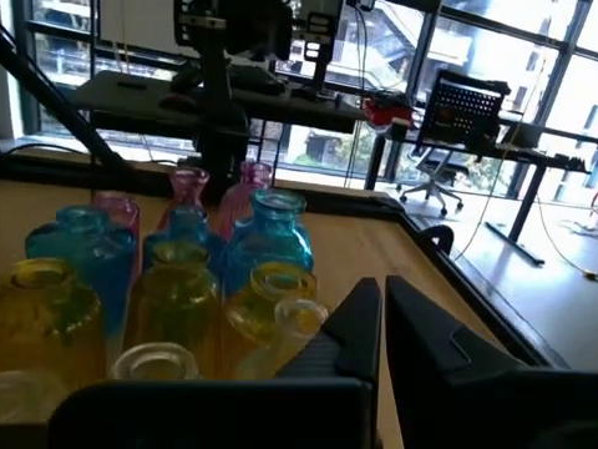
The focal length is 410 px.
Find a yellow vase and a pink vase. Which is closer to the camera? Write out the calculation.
Yellow vase: pixel (176, 303), depth ~ 24.3 cm
Pink vase: pixel (256, 172), depth ~ 39.2 cm
Compare the depths: 24.3 < 39.2
Answer: yellow vase
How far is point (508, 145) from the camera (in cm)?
277.1
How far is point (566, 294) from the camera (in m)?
2.759
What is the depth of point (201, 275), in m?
0.254
